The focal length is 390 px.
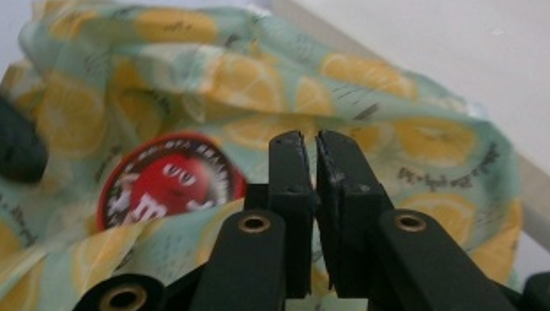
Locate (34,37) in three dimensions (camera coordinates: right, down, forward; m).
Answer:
(-0.112, -0.055, 0.181)

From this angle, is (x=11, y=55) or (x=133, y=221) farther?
(x=11, y=55)

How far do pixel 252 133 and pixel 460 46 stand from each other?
18.1 centimetres

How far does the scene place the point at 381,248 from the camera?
0.07m

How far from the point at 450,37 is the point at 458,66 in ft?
0.09

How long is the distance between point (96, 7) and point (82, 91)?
4.0cm

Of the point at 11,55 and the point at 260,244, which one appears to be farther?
the point at 11,55

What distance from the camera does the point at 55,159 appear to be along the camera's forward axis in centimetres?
19.7

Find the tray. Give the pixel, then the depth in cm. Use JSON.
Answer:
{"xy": [480, 37], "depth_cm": 26.9}

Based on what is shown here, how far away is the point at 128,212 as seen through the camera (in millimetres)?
161

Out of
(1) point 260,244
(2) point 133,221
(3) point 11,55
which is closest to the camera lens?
(1) point 260,244

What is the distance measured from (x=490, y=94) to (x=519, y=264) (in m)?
0.11

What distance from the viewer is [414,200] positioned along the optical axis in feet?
0.55

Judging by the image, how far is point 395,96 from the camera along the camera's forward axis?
0.533 ft

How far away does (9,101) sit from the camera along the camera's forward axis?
16.0 centimetres

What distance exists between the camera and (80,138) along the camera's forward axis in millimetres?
198

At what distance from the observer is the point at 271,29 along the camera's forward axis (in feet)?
0.64

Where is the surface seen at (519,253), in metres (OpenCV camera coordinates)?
(0.127, 0.051, 0.195)
